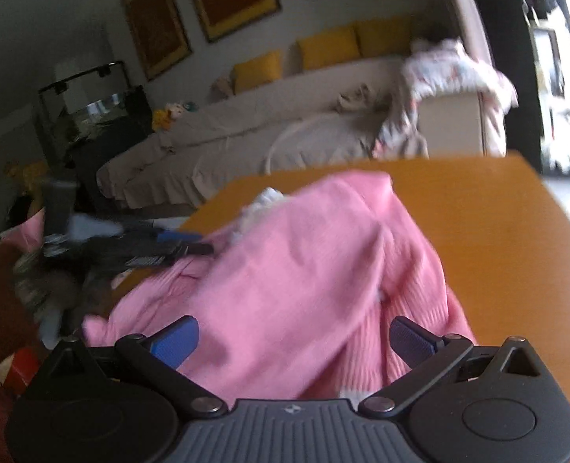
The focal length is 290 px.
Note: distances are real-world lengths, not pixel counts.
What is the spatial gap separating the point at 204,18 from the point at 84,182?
5.345ft

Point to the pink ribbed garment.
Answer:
(298, 297)

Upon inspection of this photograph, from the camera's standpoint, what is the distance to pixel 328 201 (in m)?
0.227

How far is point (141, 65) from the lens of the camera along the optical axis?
2.322 m

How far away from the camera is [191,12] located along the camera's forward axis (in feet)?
5.904

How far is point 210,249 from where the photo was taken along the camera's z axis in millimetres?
294

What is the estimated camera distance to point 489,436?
3.6 centimetres

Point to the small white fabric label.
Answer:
[350, 394]

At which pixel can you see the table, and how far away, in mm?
[506,237], 221 mm

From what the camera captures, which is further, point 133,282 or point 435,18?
point 435,18

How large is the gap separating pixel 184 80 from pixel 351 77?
5.010 ft

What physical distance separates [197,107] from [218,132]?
494mm

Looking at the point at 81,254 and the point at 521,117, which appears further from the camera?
the point at 521,117

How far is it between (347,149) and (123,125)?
2261mm

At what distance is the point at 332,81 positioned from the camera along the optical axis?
150.0 cm

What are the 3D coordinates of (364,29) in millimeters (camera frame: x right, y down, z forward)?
(438, -1159, 1339)

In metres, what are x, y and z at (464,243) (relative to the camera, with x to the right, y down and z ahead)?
(0.166, 0.009, 0.237)

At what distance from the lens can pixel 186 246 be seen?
0.283 m

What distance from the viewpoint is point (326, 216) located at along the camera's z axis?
216mm

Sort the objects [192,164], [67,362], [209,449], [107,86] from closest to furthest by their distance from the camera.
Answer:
[209,449] → [67,362] → [192,164] → [107,86]
